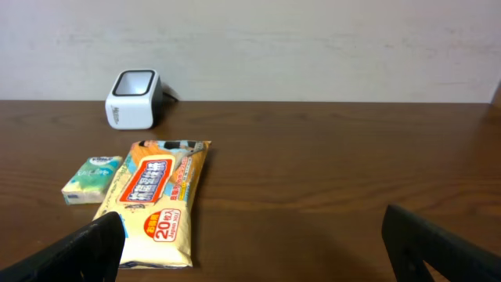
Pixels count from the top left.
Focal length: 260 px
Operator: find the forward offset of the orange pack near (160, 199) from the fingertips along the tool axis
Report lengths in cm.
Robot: That'd be 15.6 cm.
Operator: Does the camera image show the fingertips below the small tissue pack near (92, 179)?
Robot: Yes.
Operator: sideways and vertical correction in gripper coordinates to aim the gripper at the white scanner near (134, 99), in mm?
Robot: The in-plane displacement from the gripper axis to the white scanner near (134, 99) amounts to 216 mm to the left and 56 mm down.
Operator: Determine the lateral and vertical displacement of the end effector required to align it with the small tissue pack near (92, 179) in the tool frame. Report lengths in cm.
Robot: To center the small tissue pack near (92, 179) on the tool axis, the gripper moves 20.2 cm to the left and 11.1 cm down.
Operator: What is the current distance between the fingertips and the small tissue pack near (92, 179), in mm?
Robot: The gap is 307 mm.
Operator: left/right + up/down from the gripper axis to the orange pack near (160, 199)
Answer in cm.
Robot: The in-plane displacement from the gripper axis to the orange pack near (160, 199) amounts to 9.9 cm to the left and 10.5 cm down.
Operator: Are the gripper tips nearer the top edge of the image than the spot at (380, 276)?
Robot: Yes.
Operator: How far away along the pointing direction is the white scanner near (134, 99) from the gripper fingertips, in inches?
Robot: Roughly 15.3 in.
